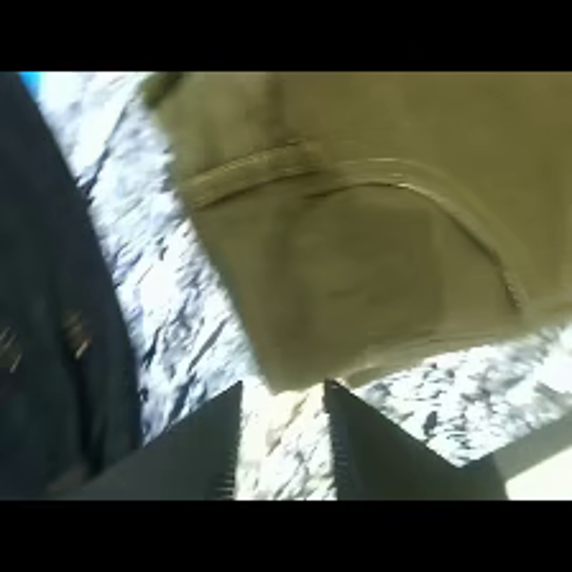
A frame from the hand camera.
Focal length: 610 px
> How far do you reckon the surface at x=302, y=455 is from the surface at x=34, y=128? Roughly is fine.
The surface at x=34, y=128 lies at a distance from the surface at x=302, y=455 of about 23 centimeters.
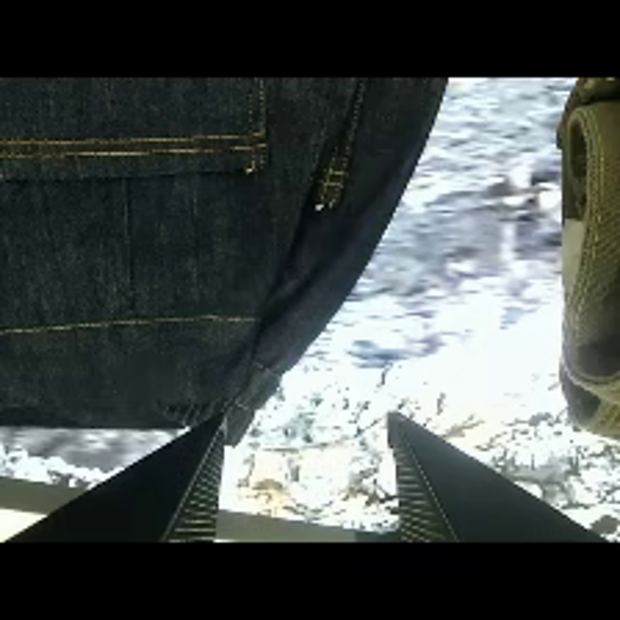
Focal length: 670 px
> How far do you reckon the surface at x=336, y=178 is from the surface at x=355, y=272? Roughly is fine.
The surface at x=355, y=272 lies at a distance from the surface at x=336, y=178 of about 4 centimeters.
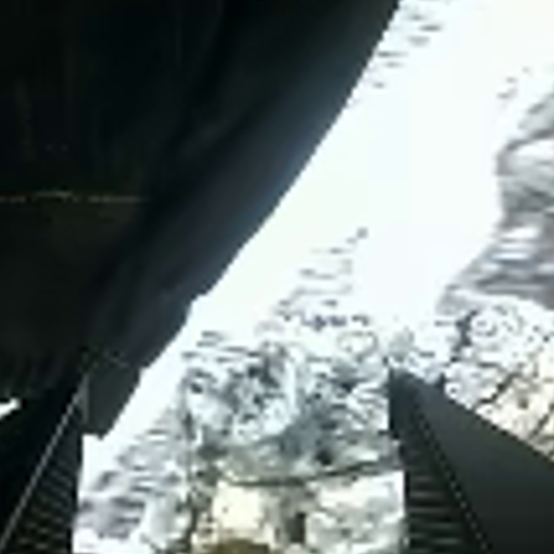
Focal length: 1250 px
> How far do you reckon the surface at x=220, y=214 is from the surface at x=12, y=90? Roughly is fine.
The surface at x=12, y=90 lies at a distance from the surface at x=220, y=214 of about 6 centimeters.
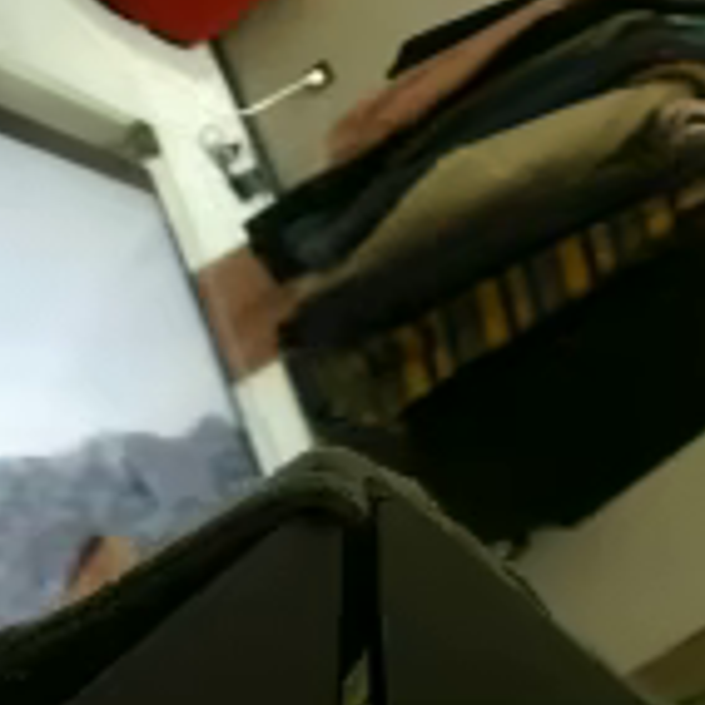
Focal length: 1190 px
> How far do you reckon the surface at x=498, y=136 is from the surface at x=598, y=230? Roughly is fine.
The surface at x=598, y=230 lies at a distance from the surface at x=498, y=136 of about 17 centimeters.
